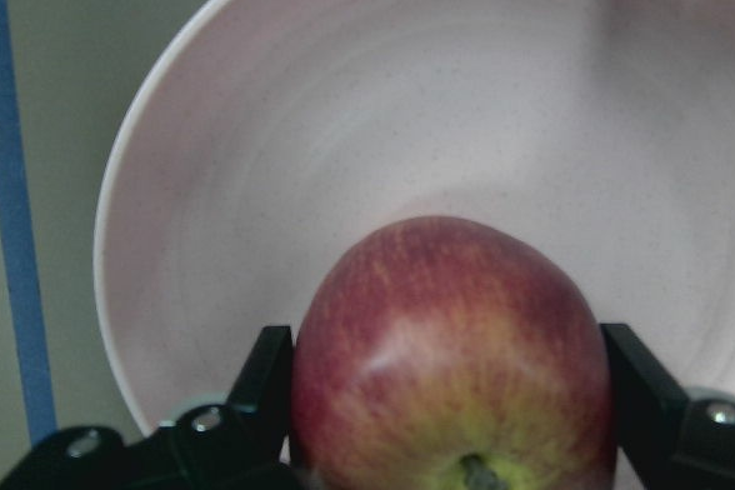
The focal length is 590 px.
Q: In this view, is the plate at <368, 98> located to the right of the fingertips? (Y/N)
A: N
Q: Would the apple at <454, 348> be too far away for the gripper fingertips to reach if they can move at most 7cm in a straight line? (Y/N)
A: N
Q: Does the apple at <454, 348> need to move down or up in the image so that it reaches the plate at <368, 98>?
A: up
